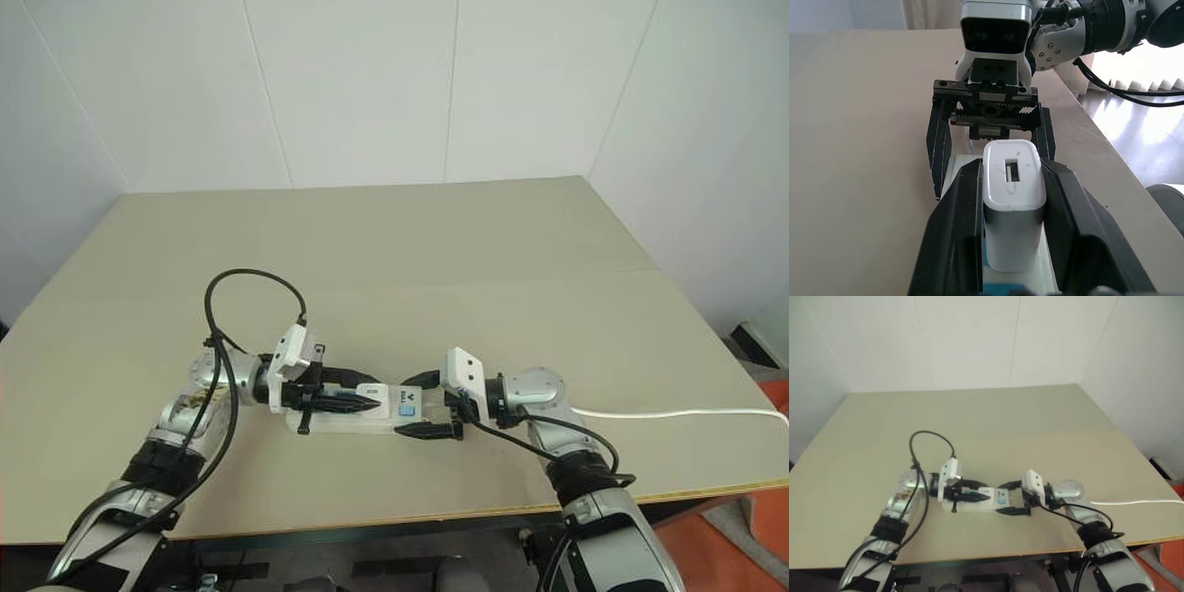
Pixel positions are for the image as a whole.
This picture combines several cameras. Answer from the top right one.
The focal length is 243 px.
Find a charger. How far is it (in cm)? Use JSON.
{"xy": [1012, 212], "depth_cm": 8.0}
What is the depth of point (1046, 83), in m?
0.345
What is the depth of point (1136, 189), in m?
0.194
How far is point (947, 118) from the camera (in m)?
0.186
